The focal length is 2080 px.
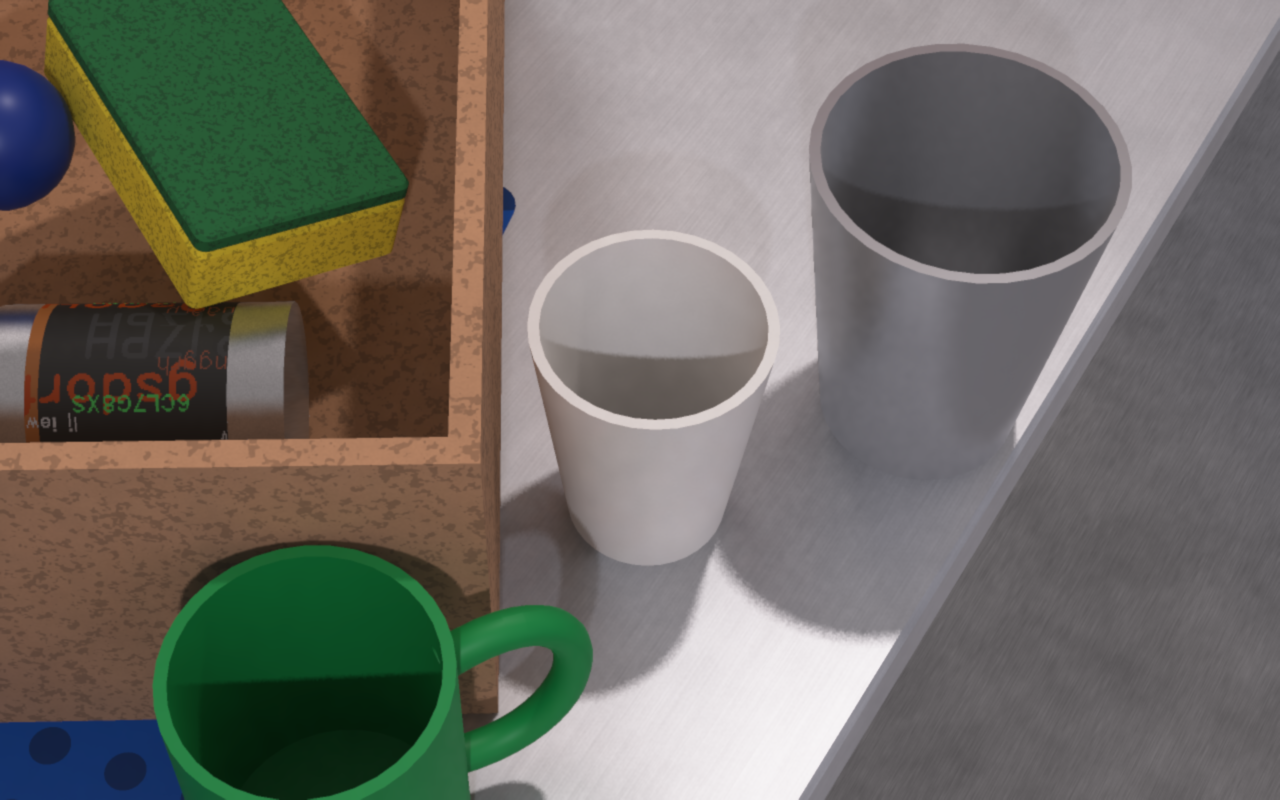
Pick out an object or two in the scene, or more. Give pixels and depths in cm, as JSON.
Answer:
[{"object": "cup", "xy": [651, 362], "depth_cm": 59.0}]

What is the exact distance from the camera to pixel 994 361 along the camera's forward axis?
0.552 meters

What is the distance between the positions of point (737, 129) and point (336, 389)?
6.52 inches

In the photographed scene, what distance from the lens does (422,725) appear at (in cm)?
53.5

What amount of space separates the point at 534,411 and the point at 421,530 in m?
0.139

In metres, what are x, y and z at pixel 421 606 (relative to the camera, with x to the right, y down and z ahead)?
(-0.050, 0.047, 0.476)

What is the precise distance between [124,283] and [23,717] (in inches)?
5.85

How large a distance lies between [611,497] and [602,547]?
0.116 ft

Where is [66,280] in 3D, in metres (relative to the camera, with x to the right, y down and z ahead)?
(-0.177, -0.037, 0.642)

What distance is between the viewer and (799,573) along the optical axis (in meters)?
0.590

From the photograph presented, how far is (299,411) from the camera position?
588 mm

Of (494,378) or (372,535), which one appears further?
(494,378)

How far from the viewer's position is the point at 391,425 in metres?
0.613

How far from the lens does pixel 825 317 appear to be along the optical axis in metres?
0.574

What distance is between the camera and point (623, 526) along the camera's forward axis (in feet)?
1.870

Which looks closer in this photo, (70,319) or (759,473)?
(70,319)

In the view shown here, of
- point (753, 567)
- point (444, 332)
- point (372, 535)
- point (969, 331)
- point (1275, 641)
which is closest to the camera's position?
point (372, 535)

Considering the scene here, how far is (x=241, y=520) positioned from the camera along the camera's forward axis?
480 mm
